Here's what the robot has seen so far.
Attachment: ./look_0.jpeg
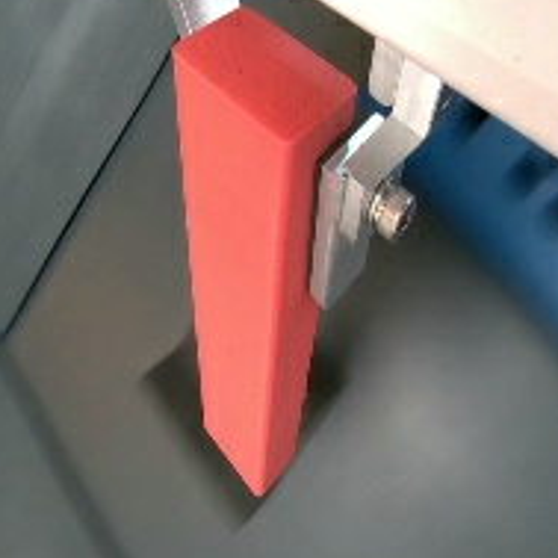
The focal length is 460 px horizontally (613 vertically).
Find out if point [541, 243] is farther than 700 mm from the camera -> no
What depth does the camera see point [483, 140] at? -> Roughly 292 mm from the viewpoint.
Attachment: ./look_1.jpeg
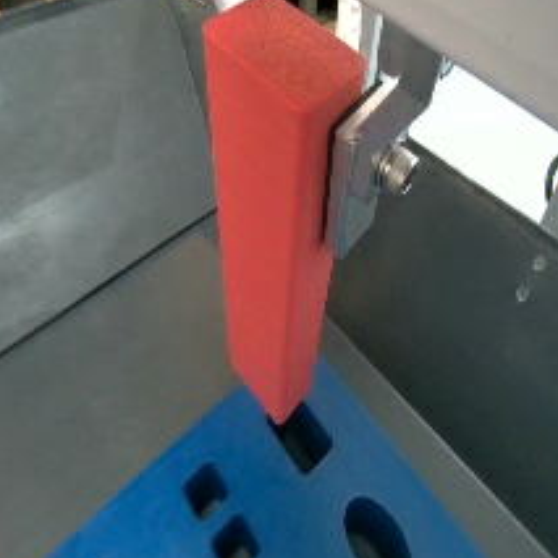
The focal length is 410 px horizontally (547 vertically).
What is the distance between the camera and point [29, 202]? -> I'd estimate 385 mm.
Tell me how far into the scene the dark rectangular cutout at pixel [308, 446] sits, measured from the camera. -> I'd estimate 324 mm.
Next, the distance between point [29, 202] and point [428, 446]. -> My estimate is 395 mm.
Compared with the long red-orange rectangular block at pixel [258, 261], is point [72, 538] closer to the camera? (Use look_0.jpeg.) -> no
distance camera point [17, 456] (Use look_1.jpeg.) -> Depth: 323 mm.
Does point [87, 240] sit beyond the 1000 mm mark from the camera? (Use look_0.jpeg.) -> no
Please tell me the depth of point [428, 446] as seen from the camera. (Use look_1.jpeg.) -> The depth is 337 mm.
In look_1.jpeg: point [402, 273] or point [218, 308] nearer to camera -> Point [402, 273] is closest.
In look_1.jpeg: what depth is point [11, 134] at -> Somewhere near 381 mm.
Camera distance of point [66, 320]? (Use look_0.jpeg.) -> About 437 mm.
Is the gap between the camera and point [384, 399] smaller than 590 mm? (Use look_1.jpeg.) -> yes
